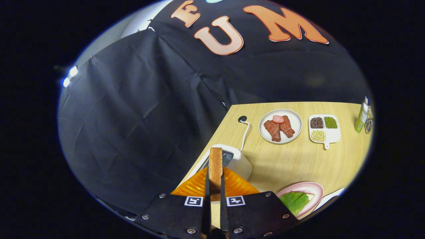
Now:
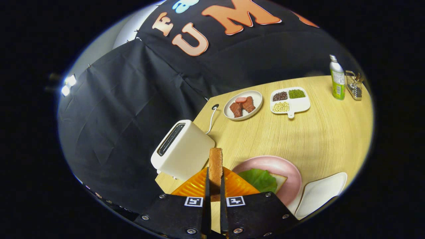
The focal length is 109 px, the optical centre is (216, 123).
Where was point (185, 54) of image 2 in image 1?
[208, 51]
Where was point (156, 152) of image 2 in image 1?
hidden
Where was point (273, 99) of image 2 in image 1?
[311, 125]
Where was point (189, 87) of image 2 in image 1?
[206, 88]
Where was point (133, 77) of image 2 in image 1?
[143, 71]
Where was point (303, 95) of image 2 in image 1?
[336, 125]
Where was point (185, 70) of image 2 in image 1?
[204, 69]
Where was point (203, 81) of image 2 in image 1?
[222, 83]
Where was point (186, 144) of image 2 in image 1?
hidden
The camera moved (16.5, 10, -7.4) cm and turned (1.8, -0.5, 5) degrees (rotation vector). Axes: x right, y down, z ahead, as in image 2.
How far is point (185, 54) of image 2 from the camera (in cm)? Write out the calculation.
Match in image 1: (208, 51)
Lens distortion: too large to triangulate
Depth by eye ≈ 73.7 cm
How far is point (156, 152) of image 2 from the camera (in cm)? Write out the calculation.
Match in image 1: hidden, so can't triangulate
Depth by eye ≈ 33.0 cm
